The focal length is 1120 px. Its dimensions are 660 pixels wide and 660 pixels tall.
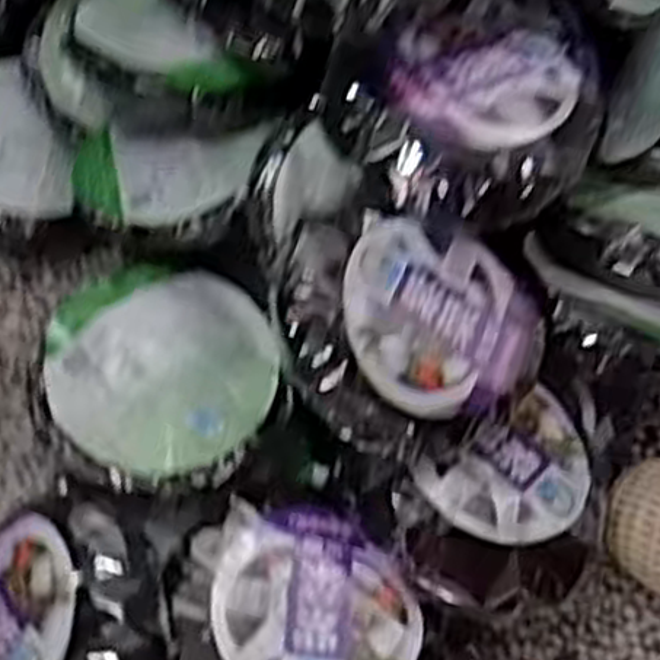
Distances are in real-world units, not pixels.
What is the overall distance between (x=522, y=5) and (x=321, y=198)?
0.222m

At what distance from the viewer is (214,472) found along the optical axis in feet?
2.237

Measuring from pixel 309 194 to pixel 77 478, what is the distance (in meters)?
0.220

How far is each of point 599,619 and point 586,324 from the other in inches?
7.77

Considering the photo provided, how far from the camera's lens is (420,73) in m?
0.659

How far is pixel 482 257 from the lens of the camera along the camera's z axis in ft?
2.209

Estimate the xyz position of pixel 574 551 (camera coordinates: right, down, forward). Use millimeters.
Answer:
(142, 128, 673)

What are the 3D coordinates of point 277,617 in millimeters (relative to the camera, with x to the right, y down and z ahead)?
(-30, 162, 651)

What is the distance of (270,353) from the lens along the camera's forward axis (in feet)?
2.358

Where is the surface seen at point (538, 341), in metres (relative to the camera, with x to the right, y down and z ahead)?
(0.125, 0.006, 0.684)

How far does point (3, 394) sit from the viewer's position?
79.6 centimetres

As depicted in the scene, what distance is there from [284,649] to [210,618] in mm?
45

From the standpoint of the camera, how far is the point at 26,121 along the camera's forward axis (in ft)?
2.693

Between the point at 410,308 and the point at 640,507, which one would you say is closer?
the point at 410,308

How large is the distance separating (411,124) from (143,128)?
21.6cm

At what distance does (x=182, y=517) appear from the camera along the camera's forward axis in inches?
27.70

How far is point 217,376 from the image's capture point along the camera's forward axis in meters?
0.705

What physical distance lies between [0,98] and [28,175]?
0.226 ft

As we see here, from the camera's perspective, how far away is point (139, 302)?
0.726 metres
